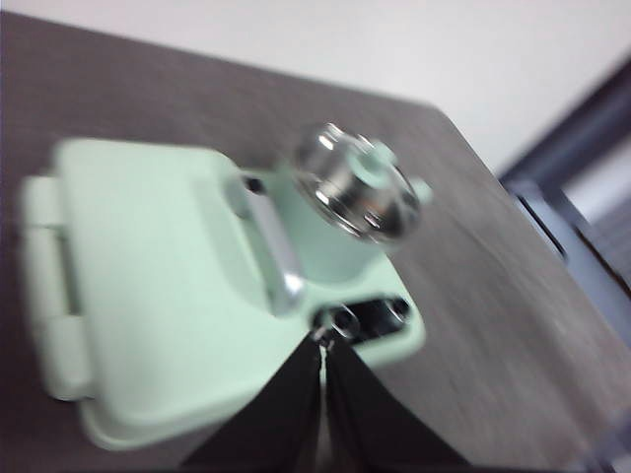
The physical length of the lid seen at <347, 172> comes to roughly 151 mm.
